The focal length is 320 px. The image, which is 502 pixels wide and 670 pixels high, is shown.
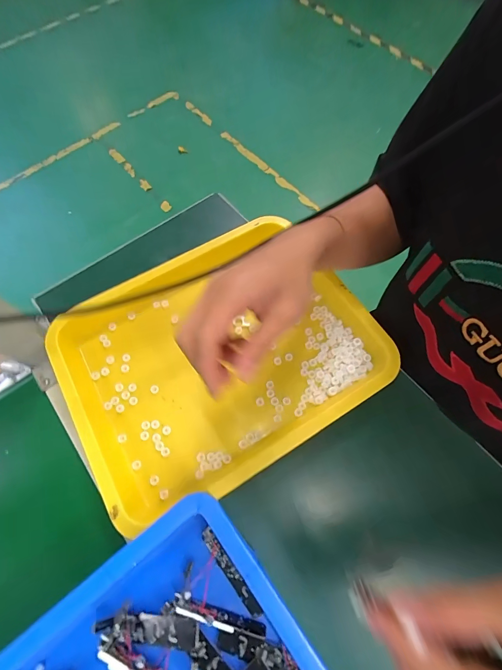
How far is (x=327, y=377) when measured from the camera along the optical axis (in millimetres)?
362

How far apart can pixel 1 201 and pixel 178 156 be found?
2.820 ft

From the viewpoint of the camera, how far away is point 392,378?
338 mm

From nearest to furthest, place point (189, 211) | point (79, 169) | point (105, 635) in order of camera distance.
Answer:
point (105, 635) → point (189, 211) → point (79, 169)

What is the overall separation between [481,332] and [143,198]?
168.8 cm

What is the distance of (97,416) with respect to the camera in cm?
34.8

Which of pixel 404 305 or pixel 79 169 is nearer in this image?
pixel 404 305

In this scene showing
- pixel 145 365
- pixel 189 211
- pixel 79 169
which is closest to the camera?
pixel 145 365

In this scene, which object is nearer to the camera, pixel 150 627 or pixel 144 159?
pixel 150 627

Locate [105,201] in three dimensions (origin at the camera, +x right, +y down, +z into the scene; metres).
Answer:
(-0.722, -0.664, 1.596)

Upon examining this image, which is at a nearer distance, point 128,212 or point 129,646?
point 129,646

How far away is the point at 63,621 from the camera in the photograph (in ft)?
0.756

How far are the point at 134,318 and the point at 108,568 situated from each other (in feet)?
0.821

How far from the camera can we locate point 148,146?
1.607 m

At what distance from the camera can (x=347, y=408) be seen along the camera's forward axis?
0.328 m

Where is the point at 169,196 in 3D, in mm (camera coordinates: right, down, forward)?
(-419, -713, 1651)

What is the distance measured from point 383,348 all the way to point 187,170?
1.659 m

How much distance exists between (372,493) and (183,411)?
256 millimetres

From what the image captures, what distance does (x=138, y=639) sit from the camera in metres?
0.265

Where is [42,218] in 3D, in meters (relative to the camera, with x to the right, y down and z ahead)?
(-1.014, -0.565, 1.559)

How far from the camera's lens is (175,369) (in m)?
0.369

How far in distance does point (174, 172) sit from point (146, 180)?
154 millimetres

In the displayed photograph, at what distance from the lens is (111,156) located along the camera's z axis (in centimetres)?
161.8
